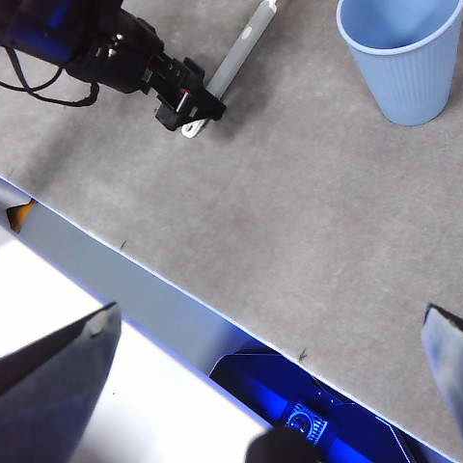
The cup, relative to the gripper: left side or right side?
right
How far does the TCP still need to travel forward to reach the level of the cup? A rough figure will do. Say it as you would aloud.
one hundred ninety-three millimetres
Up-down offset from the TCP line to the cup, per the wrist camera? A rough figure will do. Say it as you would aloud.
sixty-six millimetres up
